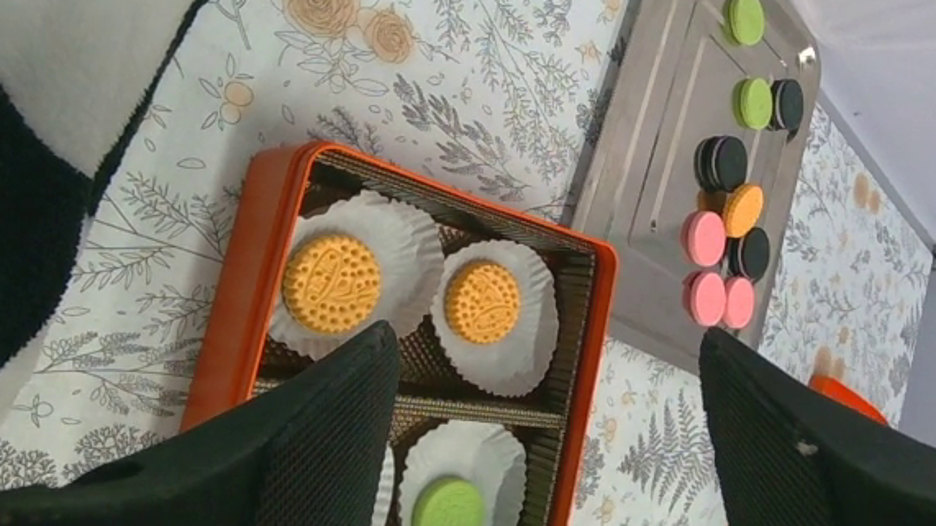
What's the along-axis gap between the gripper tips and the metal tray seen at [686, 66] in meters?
0.384 meters.
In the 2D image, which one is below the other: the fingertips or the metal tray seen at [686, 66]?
The fingertips.
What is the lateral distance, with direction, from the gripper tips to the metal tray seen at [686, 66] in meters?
Right 0.100 meters.
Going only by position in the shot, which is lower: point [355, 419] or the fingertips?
Point [355, 419].
